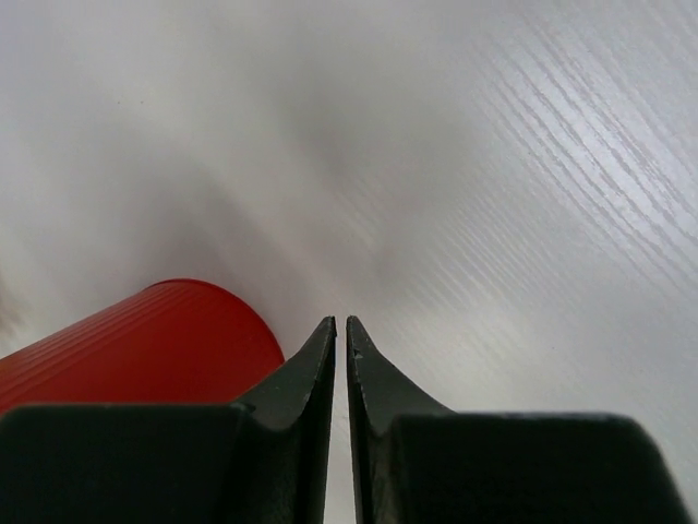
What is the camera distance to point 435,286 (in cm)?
18.7

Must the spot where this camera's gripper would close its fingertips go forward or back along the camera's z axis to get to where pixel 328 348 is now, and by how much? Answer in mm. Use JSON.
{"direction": "back", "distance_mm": 32}

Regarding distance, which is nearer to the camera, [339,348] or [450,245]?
[450,245]

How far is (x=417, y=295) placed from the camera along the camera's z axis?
190mm

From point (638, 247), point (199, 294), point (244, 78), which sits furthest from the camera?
point (199, 294)

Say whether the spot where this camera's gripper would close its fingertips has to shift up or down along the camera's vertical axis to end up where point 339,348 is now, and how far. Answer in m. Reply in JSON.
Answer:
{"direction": "down", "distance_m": 0.020}

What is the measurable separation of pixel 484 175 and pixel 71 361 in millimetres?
160

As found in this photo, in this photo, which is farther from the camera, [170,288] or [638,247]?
[170,288]

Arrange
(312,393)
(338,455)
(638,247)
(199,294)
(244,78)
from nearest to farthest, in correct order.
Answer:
(312,393), (638,247), (244,78), (199,294), (338,455)

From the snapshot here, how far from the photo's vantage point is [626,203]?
0.158 metres

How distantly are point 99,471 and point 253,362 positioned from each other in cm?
16.4

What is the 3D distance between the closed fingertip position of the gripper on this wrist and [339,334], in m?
0.058

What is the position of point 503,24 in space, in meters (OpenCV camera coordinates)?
(0.056, -0.087, 0.153)

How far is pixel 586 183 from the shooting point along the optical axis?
0.160 meters

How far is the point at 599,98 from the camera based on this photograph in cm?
15.1

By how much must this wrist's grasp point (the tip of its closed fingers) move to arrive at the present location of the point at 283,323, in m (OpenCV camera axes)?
(-0.029, 0.009, 0.064)

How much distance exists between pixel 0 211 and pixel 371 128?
0.729 feet

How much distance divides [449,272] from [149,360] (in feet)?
0.400

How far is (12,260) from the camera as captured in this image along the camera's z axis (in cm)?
25.2

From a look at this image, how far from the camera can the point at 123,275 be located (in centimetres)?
23.2

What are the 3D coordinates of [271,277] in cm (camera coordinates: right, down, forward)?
(-3.8, 0.6, 20.8)

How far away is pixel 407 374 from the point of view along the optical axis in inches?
7.98

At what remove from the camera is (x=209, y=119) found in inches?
7.61

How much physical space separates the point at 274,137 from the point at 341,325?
3.61 inches

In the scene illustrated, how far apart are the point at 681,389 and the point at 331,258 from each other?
0.509 ft

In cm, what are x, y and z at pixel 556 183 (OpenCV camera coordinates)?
(8.0, -3.1, 16.3)

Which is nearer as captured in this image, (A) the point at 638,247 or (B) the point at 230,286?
(A) the point at 638,247
